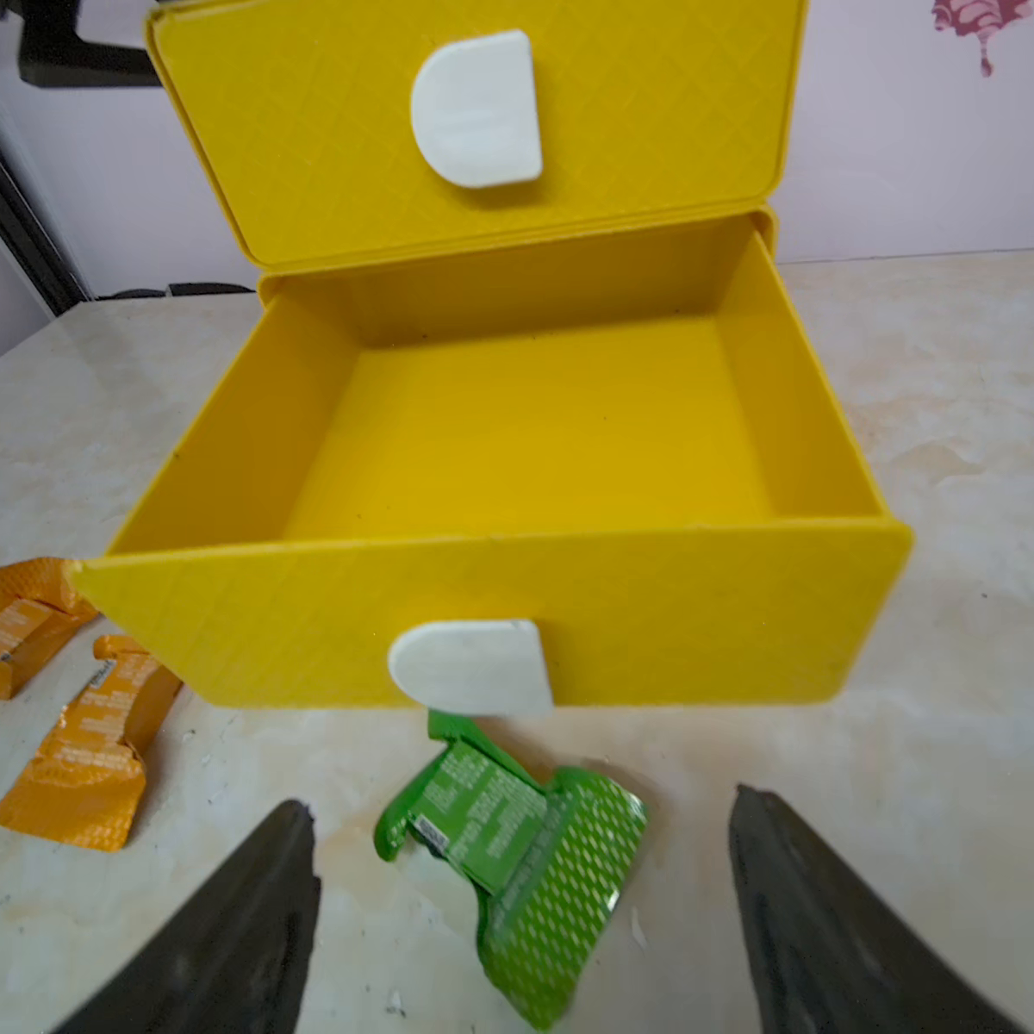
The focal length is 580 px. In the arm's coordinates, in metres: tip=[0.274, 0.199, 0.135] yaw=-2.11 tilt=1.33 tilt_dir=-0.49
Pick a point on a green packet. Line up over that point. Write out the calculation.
Green packet: pixel (542, 845)
Spot straight below the gripper: (602, 1011)
Gap right in the picture ≈ -0.015 m
Gap up in the picture ≈ 0.038 m
Picture right, in the arm's axes = (cos(yaw), sin(yaw)) = (cos(-2.11), sin(-2.11)) = (-0.513, -0.858)
Picture up, in the arm's axes = (-sin(yaw), cos(yaw)) = (0.858, -0.513)
Move = gap right · picture right + gap up · picture up = -0.015 · (-0.513, -0.858) + 0.038 · (0.858, -0.513) = (0.040, -0.007) m
New position = tip + move = (0.274, 0.199) + (0.040, -0.007) = (0.314, 0.192) m
Distance to move = √(0.040² + (-0.007)²) = 0.041 m
Lined up before moving (within 0.02 m)? 0.041 ≥ 0.02, so no
